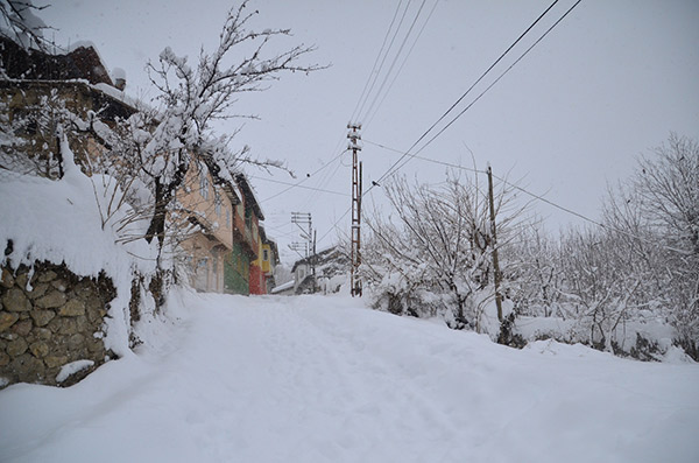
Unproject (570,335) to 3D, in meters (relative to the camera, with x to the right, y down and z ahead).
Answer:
(6.81, 3.20, 10.04)

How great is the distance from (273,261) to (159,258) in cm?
4009

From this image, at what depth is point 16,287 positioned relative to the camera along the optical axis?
299 centimetres

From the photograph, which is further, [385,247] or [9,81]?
[385,247]

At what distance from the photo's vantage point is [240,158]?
6.18m

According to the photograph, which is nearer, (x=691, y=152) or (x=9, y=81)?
(x=9, y=81)

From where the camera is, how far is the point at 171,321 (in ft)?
21.7

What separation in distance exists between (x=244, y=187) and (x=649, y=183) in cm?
2083

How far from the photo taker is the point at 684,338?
1100cm

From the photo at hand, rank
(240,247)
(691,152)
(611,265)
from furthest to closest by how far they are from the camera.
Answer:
(240,247) → (611,265) → (691,152)

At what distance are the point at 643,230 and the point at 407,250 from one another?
450 inches

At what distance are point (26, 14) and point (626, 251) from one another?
2141cm

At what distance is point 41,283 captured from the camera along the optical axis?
126 inches

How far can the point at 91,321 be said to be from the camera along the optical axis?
12.0 ft

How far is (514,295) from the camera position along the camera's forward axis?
961 centimetres

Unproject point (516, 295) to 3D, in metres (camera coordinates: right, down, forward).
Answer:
(5.35, 2.05, 10.42)

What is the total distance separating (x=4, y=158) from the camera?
398cm

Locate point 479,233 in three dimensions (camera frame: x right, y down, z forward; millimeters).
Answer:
(3740, 67, 9375)

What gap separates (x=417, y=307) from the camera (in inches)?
385

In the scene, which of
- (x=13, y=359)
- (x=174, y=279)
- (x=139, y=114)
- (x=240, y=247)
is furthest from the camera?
(x=240, y=247)

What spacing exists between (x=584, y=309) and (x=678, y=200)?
580cm

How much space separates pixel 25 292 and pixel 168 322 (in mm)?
3576

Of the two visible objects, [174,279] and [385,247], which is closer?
[174,279]
